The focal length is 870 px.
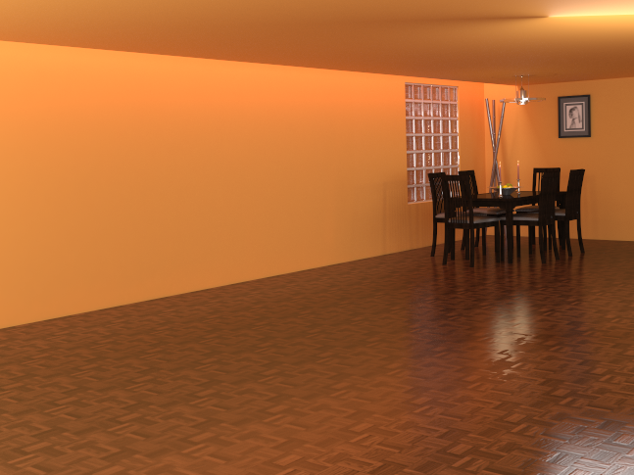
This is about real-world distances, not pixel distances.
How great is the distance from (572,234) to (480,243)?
107 centimetres

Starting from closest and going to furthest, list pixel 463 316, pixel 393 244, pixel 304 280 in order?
pixel 463 316 → pixel 304 280 → pixel 393 244

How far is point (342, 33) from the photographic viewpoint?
4.97 m

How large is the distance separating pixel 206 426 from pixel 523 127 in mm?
7289

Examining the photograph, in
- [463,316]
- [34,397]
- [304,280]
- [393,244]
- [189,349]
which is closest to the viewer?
[34,397]

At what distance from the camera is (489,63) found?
7.01 meters

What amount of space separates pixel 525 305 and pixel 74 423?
323 cm

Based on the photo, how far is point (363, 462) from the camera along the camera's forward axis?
9.62 feet

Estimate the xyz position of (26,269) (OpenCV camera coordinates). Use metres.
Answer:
(-1.84, 0.20, 5.52)

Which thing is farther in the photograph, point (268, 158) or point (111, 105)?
point (268, 158)

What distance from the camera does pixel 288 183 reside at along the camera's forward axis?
7.45 m

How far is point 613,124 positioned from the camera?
9.16 metres

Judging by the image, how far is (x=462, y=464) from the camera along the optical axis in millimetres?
2890

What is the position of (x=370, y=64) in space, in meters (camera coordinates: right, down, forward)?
(0.43, -1.37, 6.80)

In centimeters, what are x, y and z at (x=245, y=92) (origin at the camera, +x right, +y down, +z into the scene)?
(-58, -118, 699)

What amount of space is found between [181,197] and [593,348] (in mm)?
3284

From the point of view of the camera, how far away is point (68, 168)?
5.72m

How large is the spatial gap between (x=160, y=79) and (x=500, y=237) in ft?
11.2

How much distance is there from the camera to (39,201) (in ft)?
18.2

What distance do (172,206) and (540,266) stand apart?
3.17 m

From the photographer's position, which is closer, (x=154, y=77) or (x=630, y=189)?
(x=154, y=77)

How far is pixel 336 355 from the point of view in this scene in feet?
14.6

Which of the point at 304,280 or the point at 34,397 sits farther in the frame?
the point at 304,280
